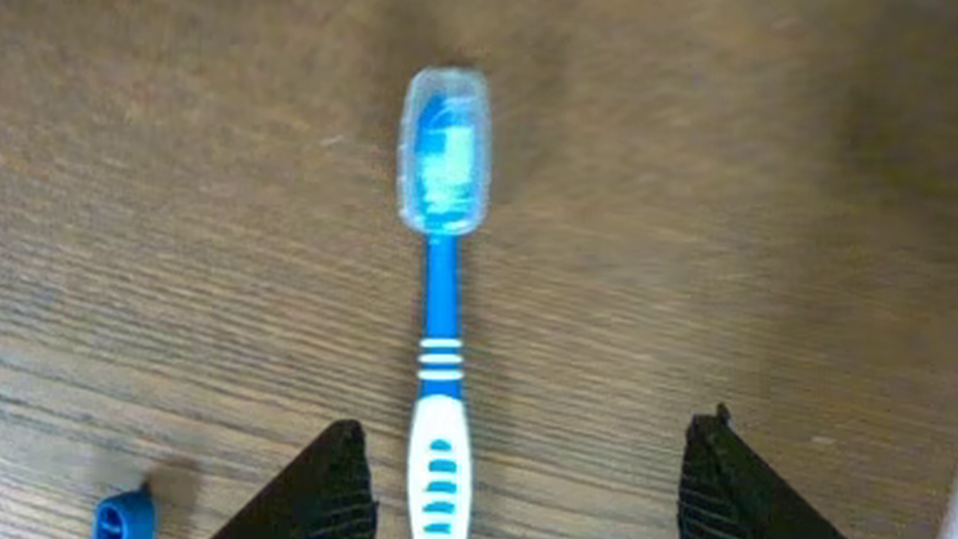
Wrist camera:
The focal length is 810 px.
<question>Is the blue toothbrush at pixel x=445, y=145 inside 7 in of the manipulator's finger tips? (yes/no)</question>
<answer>Yes.</answer>
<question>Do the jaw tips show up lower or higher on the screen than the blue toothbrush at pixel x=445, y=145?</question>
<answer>Lower.</answer>
